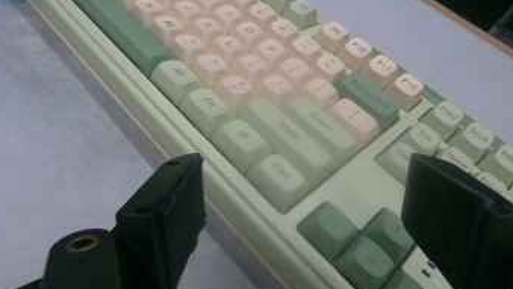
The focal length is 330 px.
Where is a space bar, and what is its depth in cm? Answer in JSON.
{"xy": [146, 50], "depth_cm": 15.9}
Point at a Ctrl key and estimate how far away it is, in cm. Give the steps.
Location: (274, 177)
Edge pixels: (260, 162), (298, 201)
Size in pixels = sqrt((298 - 260)**2 + (201 - 162)**2) = 54 px
True size ~ 2.2 cm
Depth = focal length * true size / size in pixels = 330 * 2.2 / 54 = 13.4 cm
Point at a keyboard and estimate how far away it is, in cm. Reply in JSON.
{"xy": [248, 80], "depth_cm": 16.8}
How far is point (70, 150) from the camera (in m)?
0.15
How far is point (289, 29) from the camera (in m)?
0.20
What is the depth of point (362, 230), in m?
0.14
